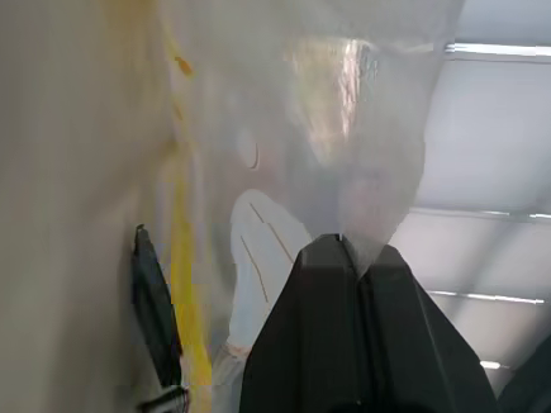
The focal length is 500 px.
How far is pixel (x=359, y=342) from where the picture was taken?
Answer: 6.8 centimeters
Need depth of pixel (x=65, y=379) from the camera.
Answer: 16.0 centimeters
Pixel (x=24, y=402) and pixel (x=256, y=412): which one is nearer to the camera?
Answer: Pixel (x=256, y=412)
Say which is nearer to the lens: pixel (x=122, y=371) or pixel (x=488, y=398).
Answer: Pixel (x=488, y=398)
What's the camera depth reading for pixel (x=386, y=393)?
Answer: 6.1 centimeters
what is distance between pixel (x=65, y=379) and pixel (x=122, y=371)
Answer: 4.4 centimeters
